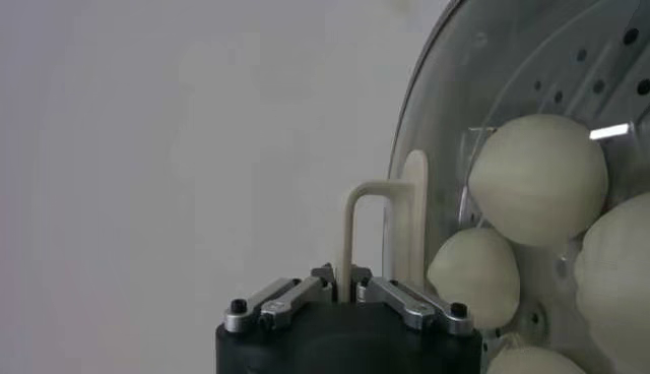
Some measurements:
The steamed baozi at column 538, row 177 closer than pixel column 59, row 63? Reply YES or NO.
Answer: YES
